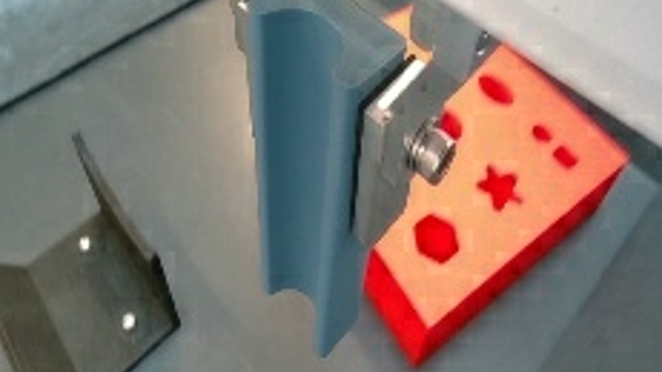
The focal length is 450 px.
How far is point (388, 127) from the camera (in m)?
0.105
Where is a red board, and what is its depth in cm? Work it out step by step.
Location: (531, 167)
Endpoints: (378, 307), (571, 103)
Size in the image = sqrt((571 - 378)**2 + (307 - 103)**2) = 281 px
Actual size ~ 23.5 cm
Distance = focal length * actual size / size in the image = 450 * 23.5 / 281 = 37.6 cm
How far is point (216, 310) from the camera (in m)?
0.365
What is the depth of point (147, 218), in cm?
40.6
